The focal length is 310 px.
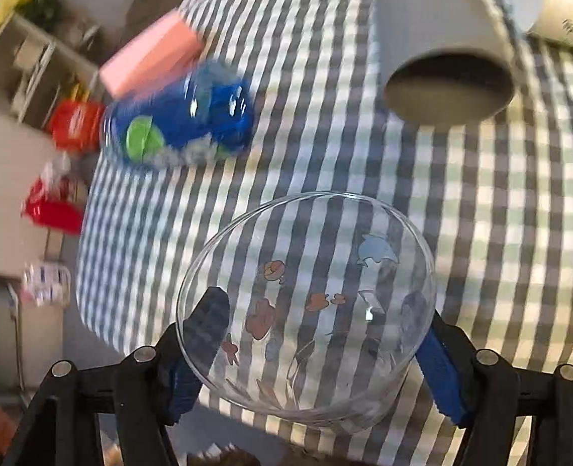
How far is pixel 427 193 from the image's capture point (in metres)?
0.16

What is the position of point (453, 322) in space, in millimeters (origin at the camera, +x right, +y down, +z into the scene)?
(85, 48, 140)

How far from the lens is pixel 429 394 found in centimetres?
13.8

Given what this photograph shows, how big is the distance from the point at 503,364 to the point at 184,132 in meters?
0.19

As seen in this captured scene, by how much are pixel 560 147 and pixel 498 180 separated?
0.05 metres

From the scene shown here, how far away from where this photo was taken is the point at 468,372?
67 mm

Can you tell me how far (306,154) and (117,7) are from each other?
186.7cm

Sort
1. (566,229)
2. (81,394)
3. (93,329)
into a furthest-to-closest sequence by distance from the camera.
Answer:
1. (93,329)
2. (566,229)
3. (81,394)

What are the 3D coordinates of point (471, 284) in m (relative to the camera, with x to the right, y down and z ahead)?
(0.095, 0.028, 0.138)

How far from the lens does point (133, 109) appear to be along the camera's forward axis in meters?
0.18

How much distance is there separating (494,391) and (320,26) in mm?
256

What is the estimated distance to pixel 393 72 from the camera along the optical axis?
0.381ft

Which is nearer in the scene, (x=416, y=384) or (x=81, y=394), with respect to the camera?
(x=81, y=394)

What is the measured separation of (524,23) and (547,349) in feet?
0.66

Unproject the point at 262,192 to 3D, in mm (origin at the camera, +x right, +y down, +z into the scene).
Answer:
(-16, -26, 203)

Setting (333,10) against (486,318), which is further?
(333,10)

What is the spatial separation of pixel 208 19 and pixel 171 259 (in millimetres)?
256

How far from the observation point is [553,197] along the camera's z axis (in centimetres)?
12.2

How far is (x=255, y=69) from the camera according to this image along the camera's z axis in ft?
0.75

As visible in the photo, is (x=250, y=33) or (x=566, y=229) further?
(x=250, y=33)

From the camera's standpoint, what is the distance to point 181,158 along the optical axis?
0.647 feet

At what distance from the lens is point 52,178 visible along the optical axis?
1.06m

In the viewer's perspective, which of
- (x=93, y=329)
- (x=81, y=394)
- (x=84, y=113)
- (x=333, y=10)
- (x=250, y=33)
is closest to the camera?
(x=81, y=394)
